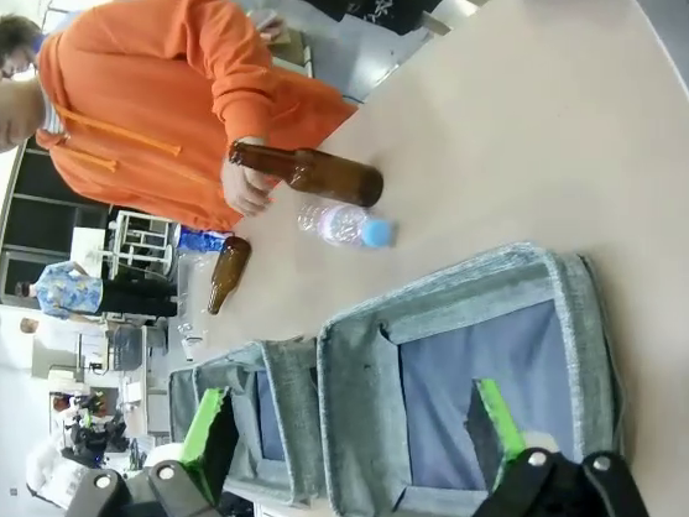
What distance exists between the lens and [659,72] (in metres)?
0.27

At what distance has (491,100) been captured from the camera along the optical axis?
1.382 feet

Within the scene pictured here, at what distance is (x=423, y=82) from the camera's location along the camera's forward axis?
51.0 cm

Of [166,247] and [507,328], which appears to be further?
[166,247]

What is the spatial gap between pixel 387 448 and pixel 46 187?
7.34 metres

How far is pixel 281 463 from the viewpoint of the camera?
26.26 inches

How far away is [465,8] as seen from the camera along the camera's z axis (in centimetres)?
156.1

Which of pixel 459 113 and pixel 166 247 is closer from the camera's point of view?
pixel 459 113

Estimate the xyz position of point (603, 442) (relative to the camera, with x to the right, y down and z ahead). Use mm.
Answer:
(170, 120, 241)

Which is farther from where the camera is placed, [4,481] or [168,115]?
[4,481]

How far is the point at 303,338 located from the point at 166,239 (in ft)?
18.25

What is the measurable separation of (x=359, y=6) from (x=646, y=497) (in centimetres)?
156.7

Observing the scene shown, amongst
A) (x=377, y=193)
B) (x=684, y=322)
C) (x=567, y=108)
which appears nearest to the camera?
(x=684, y=322)

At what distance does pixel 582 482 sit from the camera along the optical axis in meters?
0.09

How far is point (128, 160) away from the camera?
2.658 ft

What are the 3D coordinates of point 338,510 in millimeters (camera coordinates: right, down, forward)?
(-6, 260, 410)

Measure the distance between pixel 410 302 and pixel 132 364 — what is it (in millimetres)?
2324

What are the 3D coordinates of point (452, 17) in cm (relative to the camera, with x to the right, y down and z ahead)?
(44.6, -99.9, 162.7)

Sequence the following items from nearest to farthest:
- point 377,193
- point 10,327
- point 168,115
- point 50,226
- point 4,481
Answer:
point 377,193 < point 168,115 < point 4,481 < point 10,327 < point 50,226

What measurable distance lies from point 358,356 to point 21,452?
252.32 inches

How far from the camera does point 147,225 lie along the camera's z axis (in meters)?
5.57

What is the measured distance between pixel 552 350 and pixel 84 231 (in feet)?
18.39

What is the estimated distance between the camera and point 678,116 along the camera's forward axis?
259mm
